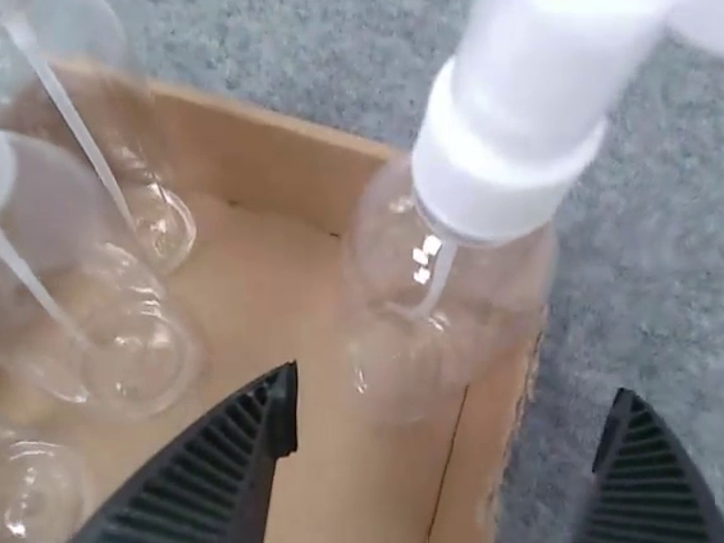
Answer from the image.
[INFO] camera distance pixel (290, 103) minus pixel (360, 368): 1.8 inches
[INFO] estimated depth of pixel (656, 129): 9.4 inches
[INFO] distance camera to pixel (674, 236): 8.6 inches
[INFO] pixel (642, 269) camera distance: 8.4 inches
[INFO] depth reading for pixel (236, 296): 8.0 inches
